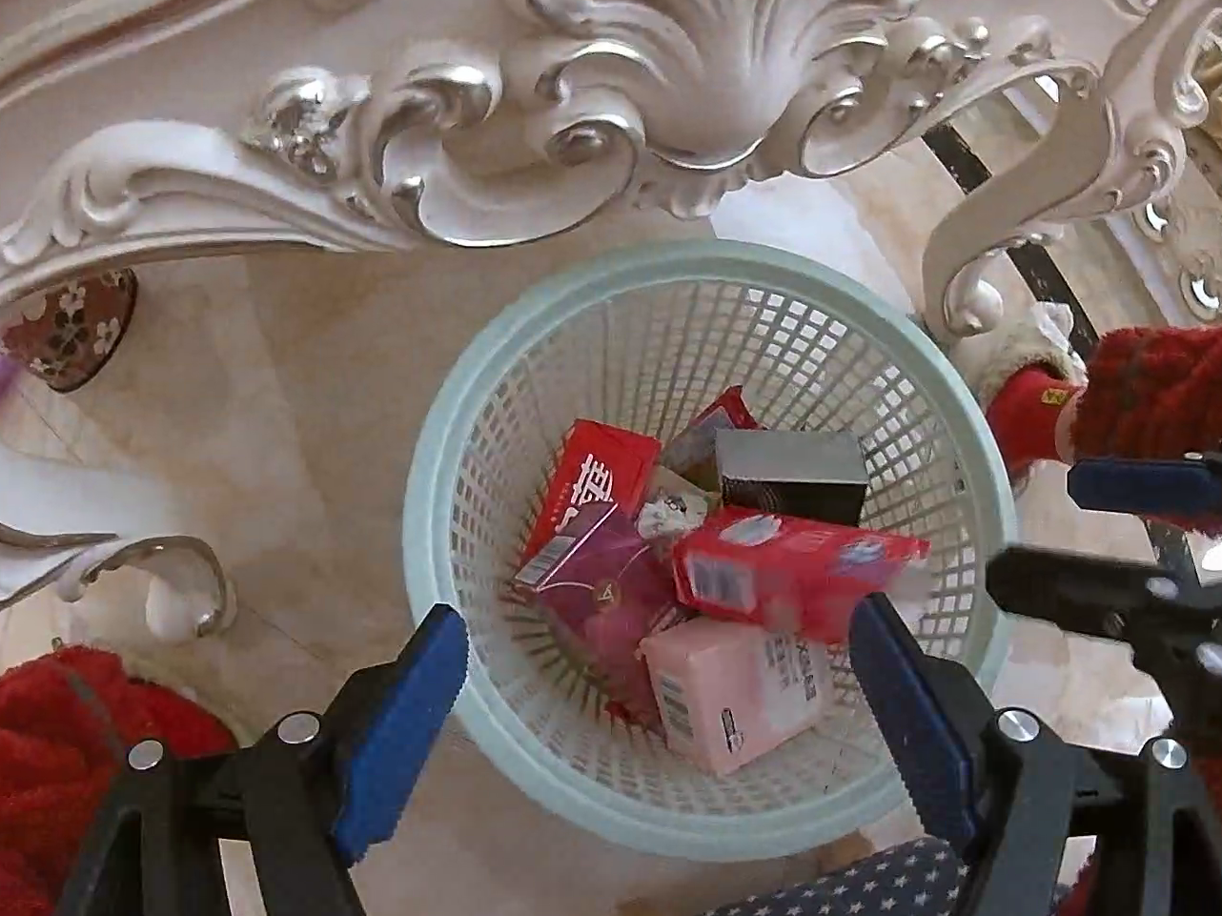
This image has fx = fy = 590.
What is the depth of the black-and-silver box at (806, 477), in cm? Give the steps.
Physical size ≈ 7.7 cm
Edge pixels: (717, 476), (868, 478)
Apparent size = sqrt((868 - 717)^2 + (478 - 476)^2) = 151 px
Distance from the camera = focal length * physical size / apparent size = 590 * 7.7 / 151 = 30.1 cm
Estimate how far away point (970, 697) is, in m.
0.076
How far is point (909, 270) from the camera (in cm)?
56.6
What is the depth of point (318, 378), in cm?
43.2
